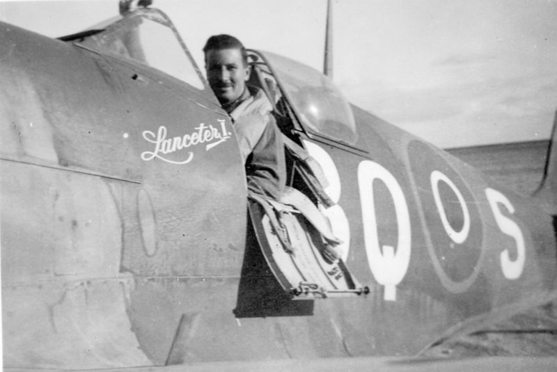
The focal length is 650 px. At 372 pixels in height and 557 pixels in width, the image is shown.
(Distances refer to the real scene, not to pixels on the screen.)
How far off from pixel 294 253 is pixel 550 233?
400cm

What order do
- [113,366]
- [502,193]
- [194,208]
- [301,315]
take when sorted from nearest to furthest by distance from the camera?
[113,366] < [194,208] < [301,315] < [502,193]

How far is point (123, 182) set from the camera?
243 centimetres

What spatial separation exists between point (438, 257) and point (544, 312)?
137 centimetres

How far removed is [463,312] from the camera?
15.9 ft

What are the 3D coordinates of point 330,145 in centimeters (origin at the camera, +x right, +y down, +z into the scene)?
(31, -24, 393)

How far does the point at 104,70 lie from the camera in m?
2.64

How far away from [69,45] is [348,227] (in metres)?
1.88

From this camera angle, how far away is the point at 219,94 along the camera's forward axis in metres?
3.49

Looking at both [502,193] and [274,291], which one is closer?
[274,291]

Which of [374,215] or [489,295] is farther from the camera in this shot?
[489,295]

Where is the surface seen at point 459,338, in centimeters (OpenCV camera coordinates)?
(128, 107, 459)

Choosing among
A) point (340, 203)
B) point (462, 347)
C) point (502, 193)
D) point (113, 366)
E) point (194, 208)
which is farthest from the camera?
point (502, 193)

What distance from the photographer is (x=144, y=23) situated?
124 inches

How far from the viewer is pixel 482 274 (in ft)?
16.7

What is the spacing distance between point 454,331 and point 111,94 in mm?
3183

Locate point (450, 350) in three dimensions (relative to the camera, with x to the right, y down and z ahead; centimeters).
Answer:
(113, 109, 430)

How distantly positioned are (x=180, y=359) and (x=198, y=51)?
1582 millimetres

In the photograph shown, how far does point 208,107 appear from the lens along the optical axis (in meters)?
3.02

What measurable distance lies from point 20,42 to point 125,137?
0.50 meters

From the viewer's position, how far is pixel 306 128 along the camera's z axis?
3.79 metres

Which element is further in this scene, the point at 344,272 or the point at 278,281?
the point at 344,272

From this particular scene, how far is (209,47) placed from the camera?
3389 millimetres
